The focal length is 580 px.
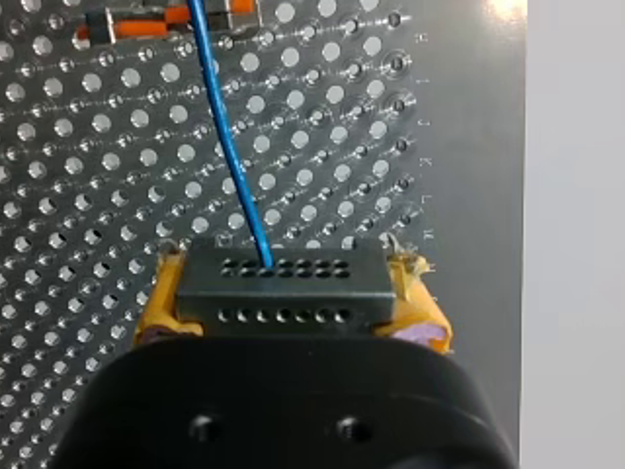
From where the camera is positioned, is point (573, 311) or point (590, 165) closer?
point (590, 165)

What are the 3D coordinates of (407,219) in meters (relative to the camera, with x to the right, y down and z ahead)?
(0.051, -0.008, 0.317)

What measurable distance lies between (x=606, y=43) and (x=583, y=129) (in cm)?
4.2

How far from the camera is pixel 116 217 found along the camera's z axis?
0.315 meters

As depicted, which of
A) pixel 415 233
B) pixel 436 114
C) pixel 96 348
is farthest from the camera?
pixel 96 348

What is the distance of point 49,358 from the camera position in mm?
347

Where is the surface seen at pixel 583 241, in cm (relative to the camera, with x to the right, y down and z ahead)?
(14.8, 0.4, 33.0)

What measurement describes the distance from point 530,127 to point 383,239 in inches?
3.66

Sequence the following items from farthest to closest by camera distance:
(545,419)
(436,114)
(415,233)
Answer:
(545,419) > (415,233) > (436,114)

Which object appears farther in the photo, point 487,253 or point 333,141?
point 487,253

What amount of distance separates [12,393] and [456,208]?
289mm

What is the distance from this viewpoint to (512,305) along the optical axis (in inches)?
13.20

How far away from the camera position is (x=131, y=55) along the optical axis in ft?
0.934

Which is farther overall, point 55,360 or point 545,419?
point 545,419

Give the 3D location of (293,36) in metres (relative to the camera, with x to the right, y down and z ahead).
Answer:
(-0.009, -0.095, 0.283)

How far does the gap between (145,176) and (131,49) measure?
64 mm

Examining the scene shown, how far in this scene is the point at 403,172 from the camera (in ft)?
1.009

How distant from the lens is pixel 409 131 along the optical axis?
0.300 metres

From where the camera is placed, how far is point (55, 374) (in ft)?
1.151

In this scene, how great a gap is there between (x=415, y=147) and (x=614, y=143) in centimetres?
10.3

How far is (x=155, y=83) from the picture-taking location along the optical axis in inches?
11.41

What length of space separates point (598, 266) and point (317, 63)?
19.3 centimetres

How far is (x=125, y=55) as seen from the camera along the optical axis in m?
0.285
